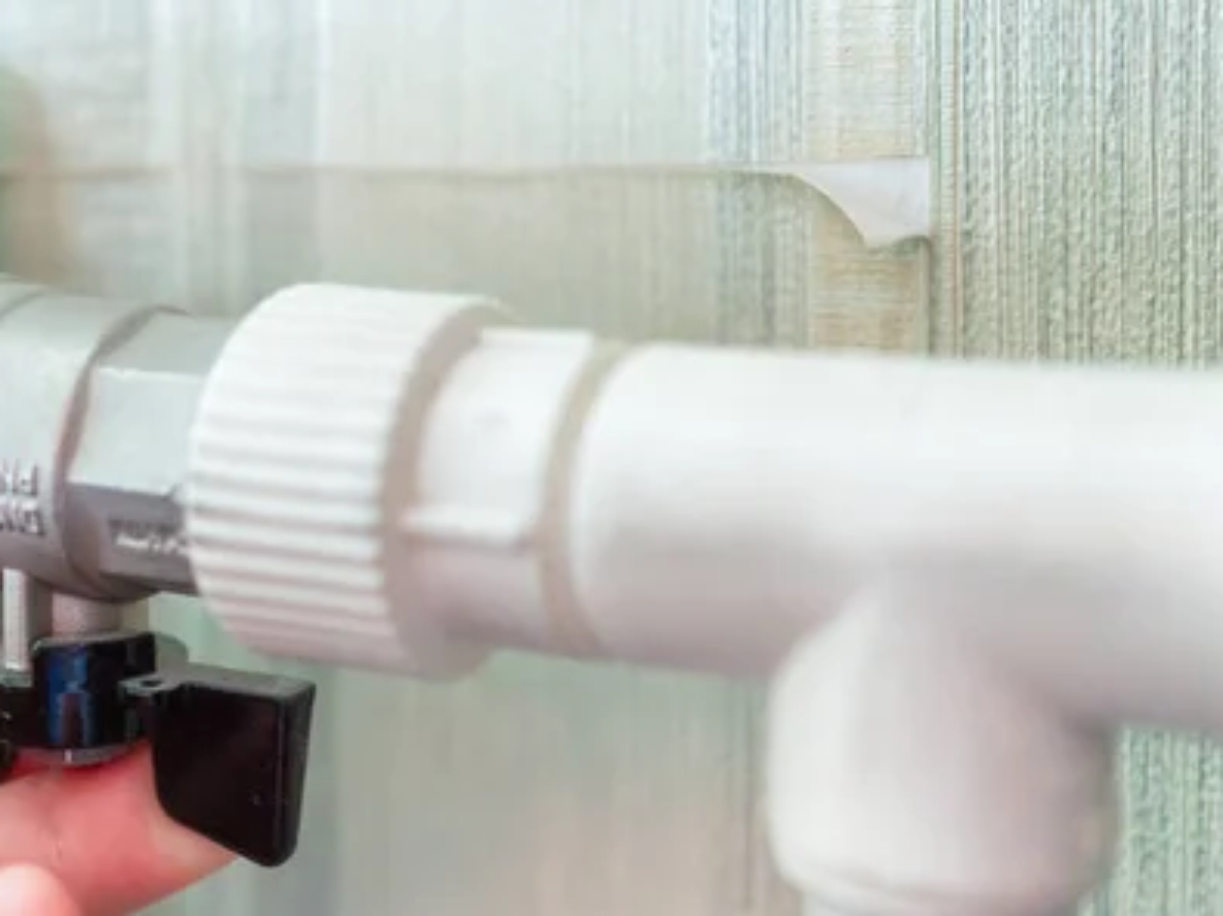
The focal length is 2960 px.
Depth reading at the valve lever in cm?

37.4 cm.

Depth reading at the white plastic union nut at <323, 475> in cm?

31.5 cm.

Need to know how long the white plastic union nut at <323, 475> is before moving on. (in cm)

4.0 cm.

